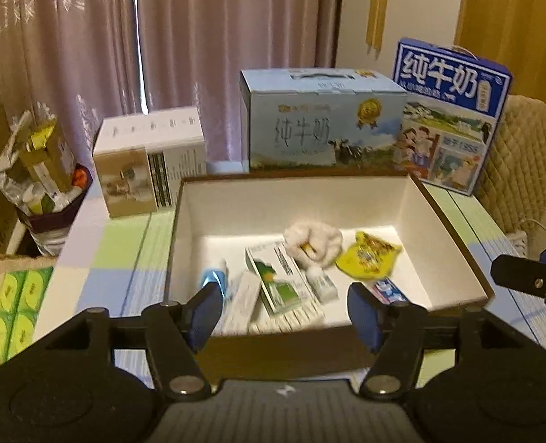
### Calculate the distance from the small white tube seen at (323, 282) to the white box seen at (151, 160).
317 millimetres

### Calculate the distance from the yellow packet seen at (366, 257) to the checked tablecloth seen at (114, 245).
395 millimetres

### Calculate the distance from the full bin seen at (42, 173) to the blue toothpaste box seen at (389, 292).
994 millimetres

